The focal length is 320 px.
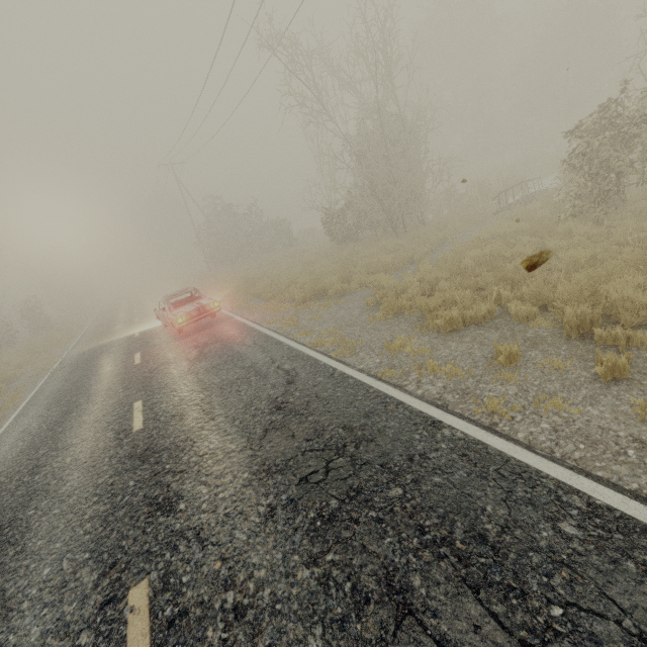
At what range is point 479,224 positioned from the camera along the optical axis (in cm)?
1614

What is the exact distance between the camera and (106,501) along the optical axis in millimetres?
4395

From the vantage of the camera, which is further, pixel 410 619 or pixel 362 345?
pixel 362 345

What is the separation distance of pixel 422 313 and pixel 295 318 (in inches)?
168

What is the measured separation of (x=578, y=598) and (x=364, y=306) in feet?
25.5

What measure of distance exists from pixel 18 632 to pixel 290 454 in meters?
2.95

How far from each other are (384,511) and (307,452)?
4.35 ft

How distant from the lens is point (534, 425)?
3.71 meters

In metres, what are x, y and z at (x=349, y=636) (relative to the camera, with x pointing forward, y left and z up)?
(2.24, -0.18, -2.17)

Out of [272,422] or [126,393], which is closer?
[272,422]

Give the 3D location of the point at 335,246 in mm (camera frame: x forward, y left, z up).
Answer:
(23016, -827, 5502)

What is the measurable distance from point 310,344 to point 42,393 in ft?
32.3

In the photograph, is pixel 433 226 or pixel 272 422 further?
pixel 433 226

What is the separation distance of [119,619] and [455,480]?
3268 millimetres

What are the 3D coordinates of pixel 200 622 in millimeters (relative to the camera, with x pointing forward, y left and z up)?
(2611, 991, -2411)

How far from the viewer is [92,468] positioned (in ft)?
17.4

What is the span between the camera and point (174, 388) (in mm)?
7422

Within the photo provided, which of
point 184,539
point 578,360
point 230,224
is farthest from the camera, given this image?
point 230,224

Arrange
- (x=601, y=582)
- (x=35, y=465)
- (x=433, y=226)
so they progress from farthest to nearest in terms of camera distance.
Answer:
(x=433, y=226)
(x=35, y=465)
(x=601, y=582)

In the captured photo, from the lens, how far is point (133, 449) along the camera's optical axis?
545 cm

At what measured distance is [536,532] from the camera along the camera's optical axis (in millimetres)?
2535

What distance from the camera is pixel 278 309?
12.0 metres

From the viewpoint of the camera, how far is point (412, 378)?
532 cm
